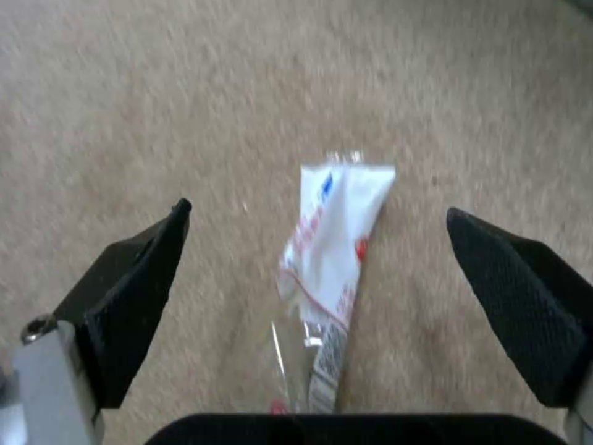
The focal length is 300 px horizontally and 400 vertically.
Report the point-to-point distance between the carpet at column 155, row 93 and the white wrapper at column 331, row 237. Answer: 6.0 inches
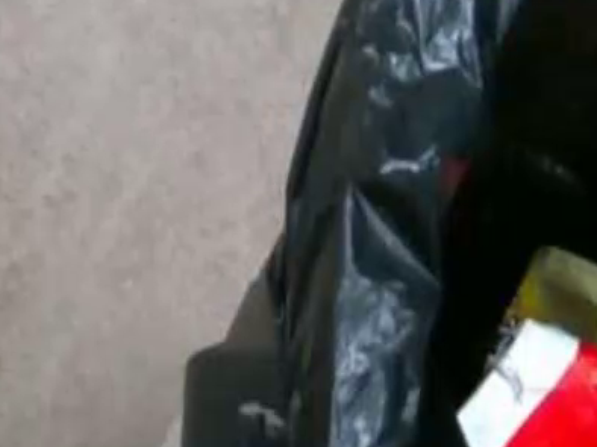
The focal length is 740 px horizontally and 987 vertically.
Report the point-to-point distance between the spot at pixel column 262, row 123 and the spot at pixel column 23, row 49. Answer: 5.5 inches
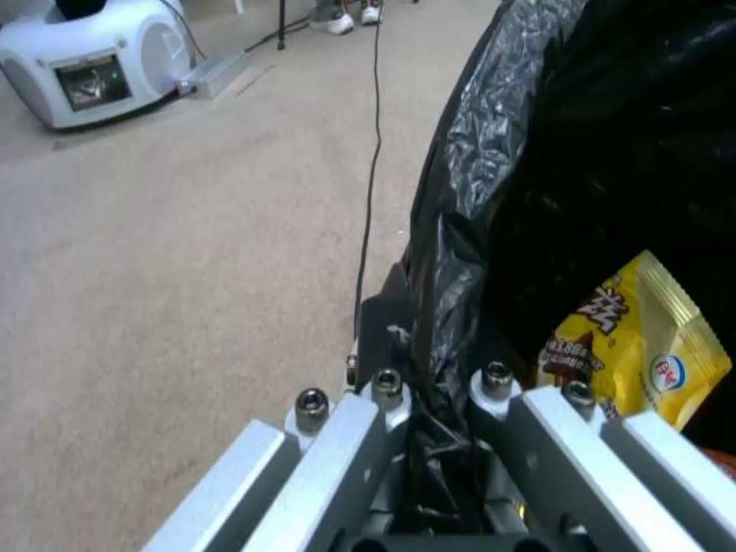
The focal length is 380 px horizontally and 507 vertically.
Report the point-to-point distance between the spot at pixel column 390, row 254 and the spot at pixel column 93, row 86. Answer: 38.9 inches
